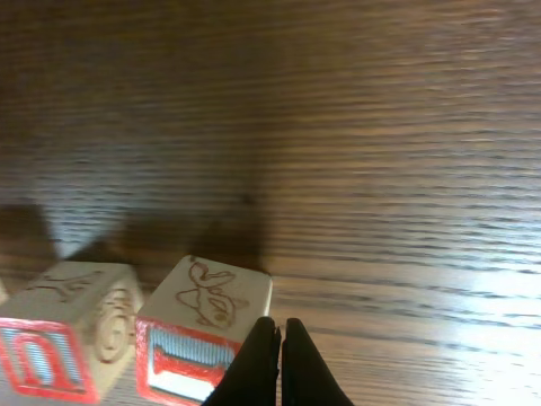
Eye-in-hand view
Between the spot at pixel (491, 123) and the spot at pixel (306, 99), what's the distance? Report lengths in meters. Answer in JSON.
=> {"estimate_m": 0.046}
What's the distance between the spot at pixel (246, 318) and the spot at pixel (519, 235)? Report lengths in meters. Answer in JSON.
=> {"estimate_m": 0.075}
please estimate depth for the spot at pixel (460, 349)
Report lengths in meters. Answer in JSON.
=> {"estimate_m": 0.111}
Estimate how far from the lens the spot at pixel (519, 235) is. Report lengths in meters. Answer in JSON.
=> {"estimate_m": 0.095}
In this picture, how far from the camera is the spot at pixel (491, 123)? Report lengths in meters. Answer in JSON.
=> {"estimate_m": 0.087}
